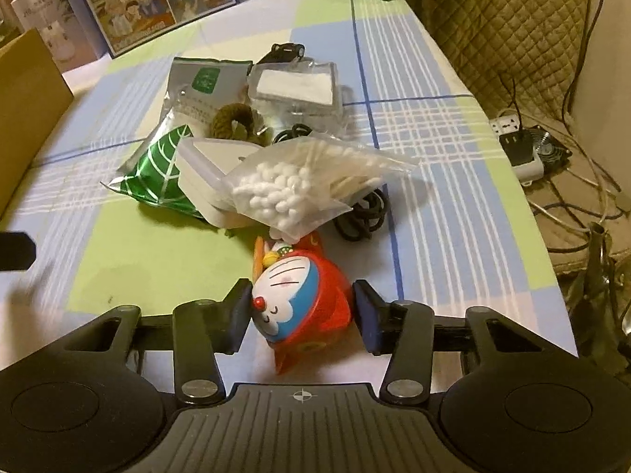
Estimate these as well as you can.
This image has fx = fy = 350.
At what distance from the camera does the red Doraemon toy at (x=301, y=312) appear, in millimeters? The depth is 115 millimeters.
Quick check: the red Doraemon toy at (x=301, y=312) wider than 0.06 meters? nope
